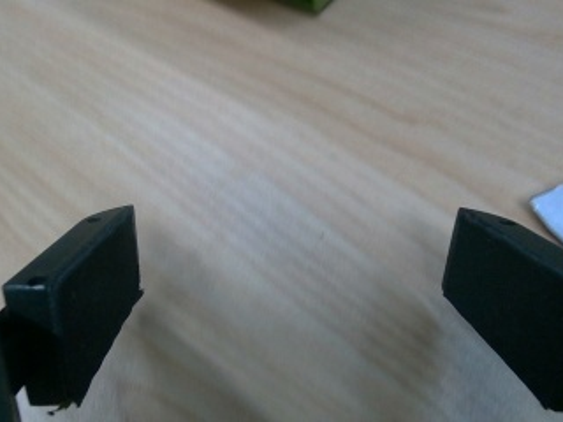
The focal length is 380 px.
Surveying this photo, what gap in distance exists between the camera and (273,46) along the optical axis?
0.17m

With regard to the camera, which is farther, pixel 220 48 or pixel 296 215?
pixel 220 48

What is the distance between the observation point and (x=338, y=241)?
11.8 centimetres

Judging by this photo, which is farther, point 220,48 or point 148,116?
point 220,48

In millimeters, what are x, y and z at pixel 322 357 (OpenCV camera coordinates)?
(11, 38, 100)

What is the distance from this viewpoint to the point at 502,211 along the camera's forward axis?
128 mm

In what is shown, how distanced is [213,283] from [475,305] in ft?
0.21

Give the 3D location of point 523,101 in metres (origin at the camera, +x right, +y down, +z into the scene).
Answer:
(0.095, -0.043, 0.157)

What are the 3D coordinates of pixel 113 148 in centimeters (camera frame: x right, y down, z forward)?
(-5.9, -2.2, 13.0)

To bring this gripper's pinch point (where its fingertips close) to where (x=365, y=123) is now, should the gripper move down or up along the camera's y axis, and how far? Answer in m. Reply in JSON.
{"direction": "up", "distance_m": 0.039}

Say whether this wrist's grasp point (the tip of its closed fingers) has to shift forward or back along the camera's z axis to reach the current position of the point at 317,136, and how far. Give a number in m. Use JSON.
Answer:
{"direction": "forward", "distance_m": 0.027}

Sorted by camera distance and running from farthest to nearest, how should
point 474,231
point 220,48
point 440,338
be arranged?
point 220,48 > point 440,338 > point 474,231

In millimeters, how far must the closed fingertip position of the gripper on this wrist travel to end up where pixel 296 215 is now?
11

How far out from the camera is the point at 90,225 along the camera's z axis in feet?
0.25

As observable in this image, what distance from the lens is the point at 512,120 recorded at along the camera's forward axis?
0.494 ft

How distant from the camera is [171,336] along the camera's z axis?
0.10 meters

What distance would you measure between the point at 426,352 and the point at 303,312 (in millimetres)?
34

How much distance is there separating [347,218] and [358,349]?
39 millimetres

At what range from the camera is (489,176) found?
0.445 ft

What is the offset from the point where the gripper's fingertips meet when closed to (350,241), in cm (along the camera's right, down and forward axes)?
(2.1, 0.3, 0.6)

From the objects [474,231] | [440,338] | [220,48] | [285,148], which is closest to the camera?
[474,231]

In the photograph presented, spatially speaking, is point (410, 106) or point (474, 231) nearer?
point (474, 231)

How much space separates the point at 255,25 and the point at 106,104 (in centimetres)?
7.7

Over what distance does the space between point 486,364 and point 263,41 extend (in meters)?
0.14

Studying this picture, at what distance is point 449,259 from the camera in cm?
9.4

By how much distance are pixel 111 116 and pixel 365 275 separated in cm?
10.6

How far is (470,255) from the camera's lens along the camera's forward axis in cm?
8.7
